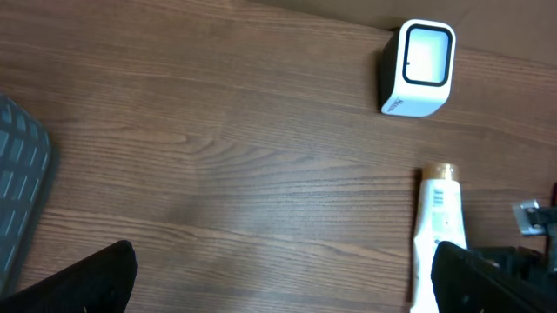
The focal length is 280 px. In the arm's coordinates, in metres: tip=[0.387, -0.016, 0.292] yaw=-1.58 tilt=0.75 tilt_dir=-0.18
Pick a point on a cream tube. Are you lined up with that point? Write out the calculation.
Cream tube: pixel (439, 223)
Spot straight below the gripper: (243, 242)
Offset right in the picture ≈ 0.276 m
Offset up in the picture ≈ 0.029 m
Picture right, in the arm's axes = (cos(yaw), sin(yaw)) = (cos(-1.58), sin(-1.58)) = (-0.009, -1.000)
Picture up, in the arm's axes = (-sin(yaw), cos(yaw)) = (1.000, -0.009)
Move = offset right · picture right + offset up · picture up = 0.276 · (-0.009, -1.000) + 0.029 · (1.000, -0.009) = (0.027, -0.276) m
Target = tip + move = (0.387, -0.016) + (0.027, -0.276) = (0.414, -0.292) m
Distance to move = √(0.027² + (-0.276)²) = 0.277 m
Lined up (within 0.02 m)? 0.277 ≥ 0.02, so no
